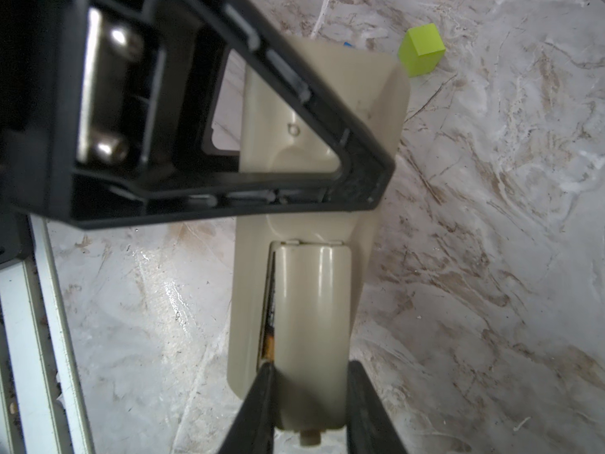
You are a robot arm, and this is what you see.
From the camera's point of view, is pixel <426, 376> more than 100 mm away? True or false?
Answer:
True.
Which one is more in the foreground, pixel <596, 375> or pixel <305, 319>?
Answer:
Pixel <305, 319>.
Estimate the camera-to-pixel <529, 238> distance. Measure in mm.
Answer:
~259 mm.
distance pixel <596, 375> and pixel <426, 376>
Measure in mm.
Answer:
~151 mm.
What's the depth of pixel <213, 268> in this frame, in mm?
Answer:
~243 mm.
